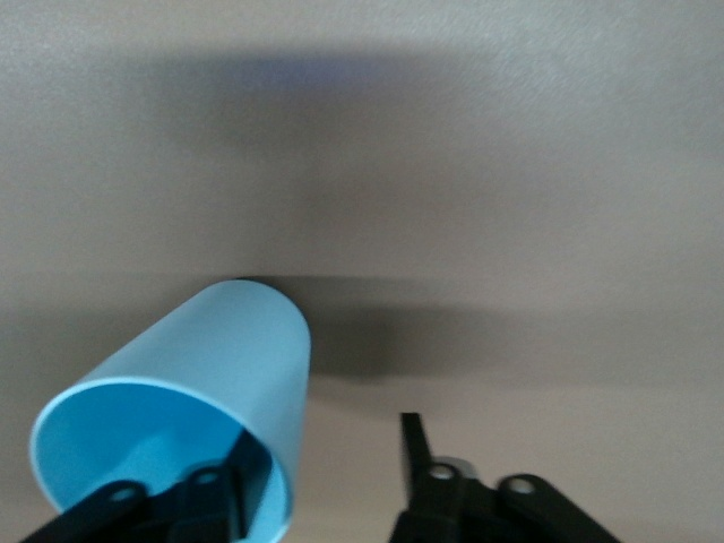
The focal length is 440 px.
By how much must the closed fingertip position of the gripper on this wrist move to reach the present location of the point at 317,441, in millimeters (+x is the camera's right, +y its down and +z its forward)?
(-14, 28, 64)

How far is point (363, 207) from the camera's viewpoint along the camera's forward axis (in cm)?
17.4

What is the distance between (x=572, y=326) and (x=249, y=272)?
14.2 centimetres

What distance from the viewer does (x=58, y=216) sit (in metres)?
0.186

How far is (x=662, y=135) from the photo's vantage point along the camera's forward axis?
0.155 m

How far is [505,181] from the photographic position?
16.6 cm

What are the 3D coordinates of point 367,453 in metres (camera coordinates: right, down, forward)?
(0.001, 0.094, 0.228)

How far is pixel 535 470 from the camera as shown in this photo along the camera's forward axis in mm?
225

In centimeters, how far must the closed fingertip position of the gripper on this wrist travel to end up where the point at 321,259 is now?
6.9

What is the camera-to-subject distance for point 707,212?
16.4 cm

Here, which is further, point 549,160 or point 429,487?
point 549,160

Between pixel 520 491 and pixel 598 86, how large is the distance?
133 millimetres

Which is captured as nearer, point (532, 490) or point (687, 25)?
point (532, 490)

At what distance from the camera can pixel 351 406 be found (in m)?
0.216

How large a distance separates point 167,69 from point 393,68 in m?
0.082

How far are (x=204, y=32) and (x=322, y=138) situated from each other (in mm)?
54

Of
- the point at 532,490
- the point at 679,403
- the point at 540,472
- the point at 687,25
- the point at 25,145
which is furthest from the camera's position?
the point at 540,472

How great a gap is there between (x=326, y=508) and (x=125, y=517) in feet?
0.560

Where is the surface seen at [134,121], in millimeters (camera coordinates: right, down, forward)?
(-89, -58, 167)

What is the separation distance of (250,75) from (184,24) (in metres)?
0.027

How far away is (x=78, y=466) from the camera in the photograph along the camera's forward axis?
139 millimetres

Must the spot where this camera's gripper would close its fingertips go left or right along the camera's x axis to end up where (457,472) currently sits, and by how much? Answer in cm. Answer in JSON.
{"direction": "right", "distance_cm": 3.5}

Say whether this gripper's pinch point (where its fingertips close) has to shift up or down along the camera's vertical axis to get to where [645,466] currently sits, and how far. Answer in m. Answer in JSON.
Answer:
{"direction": "down", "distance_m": 0.038}

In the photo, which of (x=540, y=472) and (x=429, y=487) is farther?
(x=540, y=472)

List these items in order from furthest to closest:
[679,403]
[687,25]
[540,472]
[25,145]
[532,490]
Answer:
[540,472], [679,403], [25,145], [687,25], [532,490]

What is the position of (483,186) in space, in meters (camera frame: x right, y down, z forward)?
(0.045, -0.033, 0.167)

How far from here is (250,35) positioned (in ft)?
0.497
